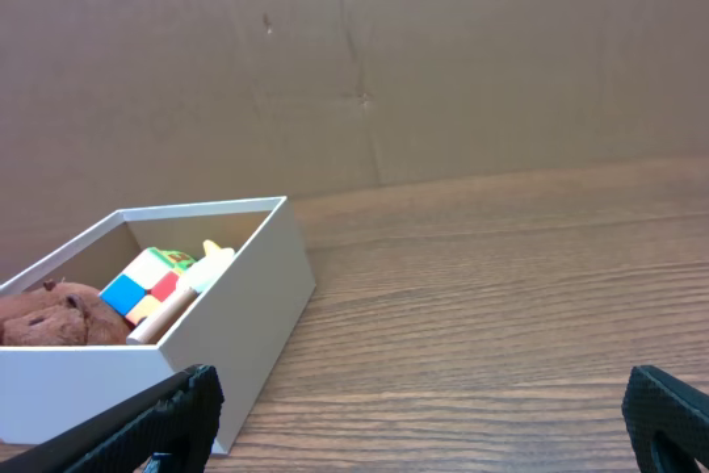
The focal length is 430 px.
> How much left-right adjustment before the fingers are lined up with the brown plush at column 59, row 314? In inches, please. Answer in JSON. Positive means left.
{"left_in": 9.8}
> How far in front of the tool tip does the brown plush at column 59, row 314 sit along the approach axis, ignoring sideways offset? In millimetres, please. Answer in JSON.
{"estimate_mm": 170}
